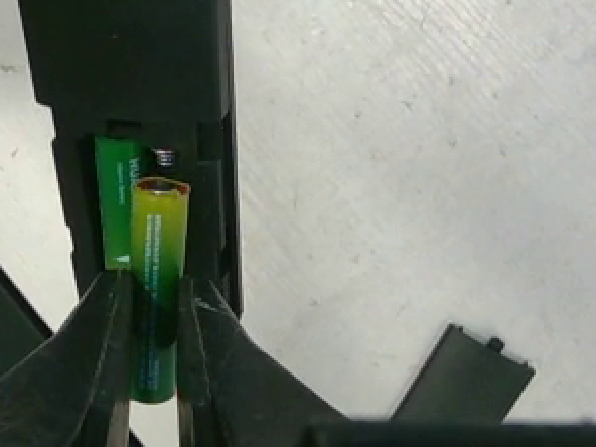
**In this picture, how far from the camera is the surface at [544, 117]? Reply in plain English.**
Seen from the camera, the surface at [544, 117] lies at a depth of 333 millimeters.

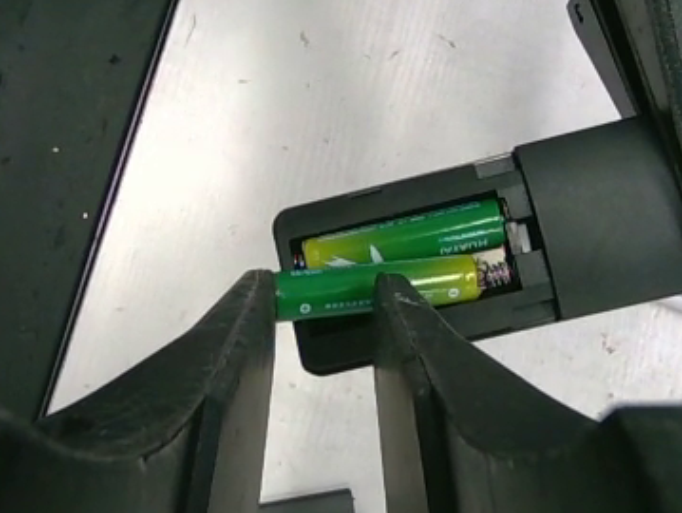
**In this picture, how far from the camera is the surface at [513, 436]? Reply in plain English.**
Seen from the camera, the surface at [513, 436] lies at a depth of 74 millimeters.

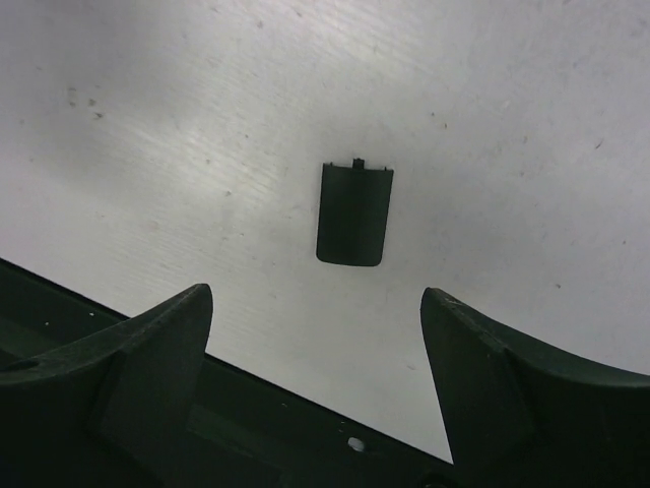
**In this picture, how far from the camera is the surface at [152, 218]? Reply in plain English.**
Seen from the camera, the surface at [152, 218] lies at a depth of 238 millimeters.

